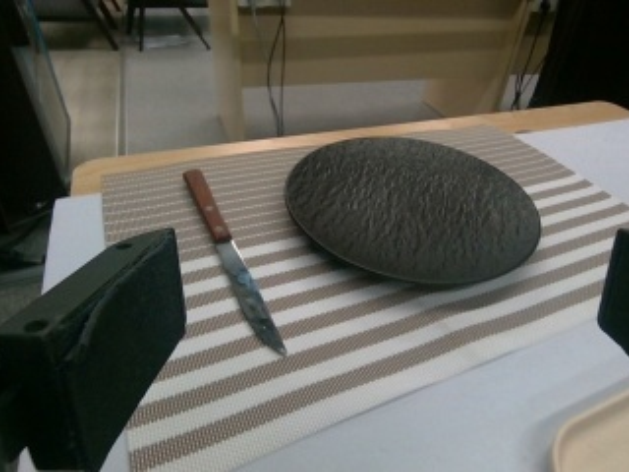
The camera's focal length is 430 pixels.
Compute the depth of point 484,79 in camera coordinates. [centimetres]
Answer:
179.4
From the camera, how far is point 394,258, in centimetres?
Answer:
29.8
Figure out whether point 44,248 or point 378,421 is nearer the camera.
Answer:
point 378,421
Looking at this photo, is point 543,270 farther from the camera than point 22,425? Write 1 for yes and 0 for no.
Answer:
1
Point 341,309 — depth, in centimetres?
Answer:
27.9
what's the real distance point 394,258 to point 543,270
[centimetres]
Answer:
12.2
